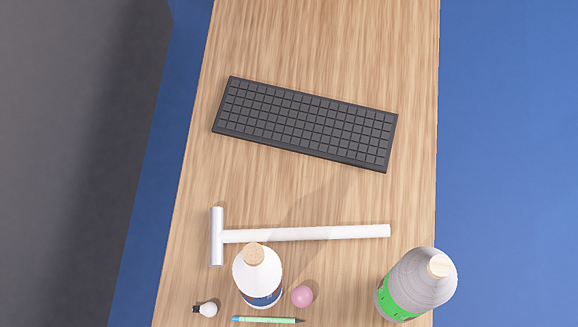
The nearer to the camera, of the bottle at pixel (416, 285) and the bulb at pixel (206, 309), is the bottle.
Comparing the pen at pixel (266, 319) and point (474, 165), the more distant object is point (474, 165).
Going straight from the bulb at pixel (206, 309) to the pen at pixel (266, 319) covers 108 mm.
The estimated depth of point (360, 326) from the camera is 1035 mm.
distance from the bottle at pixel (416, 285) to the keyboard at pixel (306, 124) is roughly 456 mm
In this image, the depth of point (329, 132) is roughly 1152 mm.
